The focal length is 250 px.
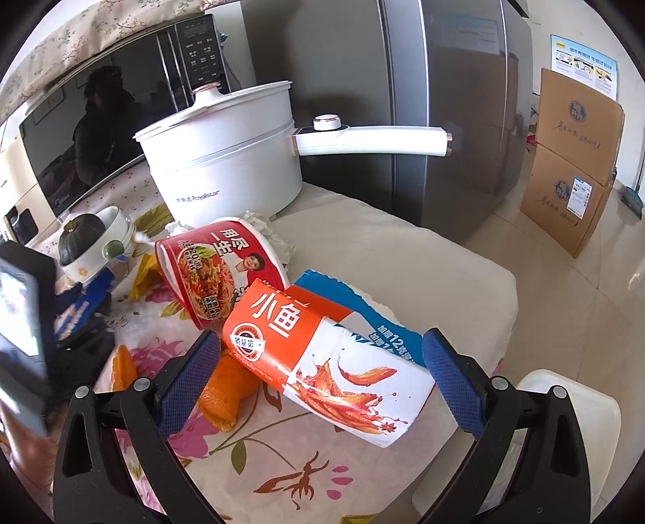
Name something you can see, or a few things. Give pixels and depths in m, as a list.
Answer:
- floral cloth (282, 456): 0.132 m

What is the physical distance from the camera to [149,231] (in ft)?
1.246

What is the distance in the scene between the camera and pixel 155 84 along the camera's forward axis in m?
0.288

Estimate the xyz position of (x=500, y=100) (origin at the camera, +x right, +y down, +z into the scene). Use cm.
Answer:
(43.9, -40.2, 39.2)

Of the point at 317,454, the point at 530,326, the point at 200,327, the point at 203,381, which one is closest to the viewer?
the point at 203,381

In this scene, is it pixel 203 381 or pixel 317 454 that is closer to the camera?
pixel 203 381

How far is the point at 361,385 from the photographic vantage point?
112 millimetres

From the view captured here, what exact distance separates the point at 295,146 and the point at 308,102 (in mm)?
295

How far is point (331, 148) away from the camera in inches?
11.57

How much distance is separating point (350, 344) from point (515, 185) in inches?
46.48

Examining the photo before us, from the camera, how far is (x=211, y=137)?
222 millimetres

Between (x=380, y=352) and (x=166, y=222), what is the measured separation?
0.438 meters

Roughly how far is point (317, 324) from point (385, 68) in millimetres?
382

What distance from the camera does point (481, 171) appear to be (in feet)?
1.610

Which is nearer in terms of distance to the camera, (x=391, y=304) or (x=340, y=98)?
(x=391, y=304)

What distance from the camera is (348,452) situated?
13.0cm

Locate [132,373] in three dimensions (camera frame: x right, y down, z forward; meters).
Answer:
(-0.186, 0.108, 0.172)

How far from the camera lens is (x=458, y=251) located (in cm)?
24.5
